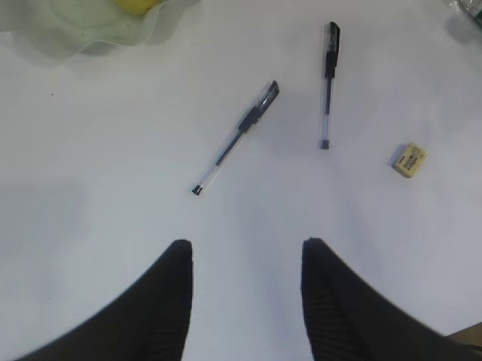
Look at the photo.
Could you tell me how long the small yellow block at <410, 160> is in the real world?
~3.6 cm
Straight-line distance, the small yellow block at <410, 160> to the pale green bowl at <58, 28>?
~40.0 cm
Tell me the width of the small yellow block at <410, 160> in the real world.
~2.2 cm
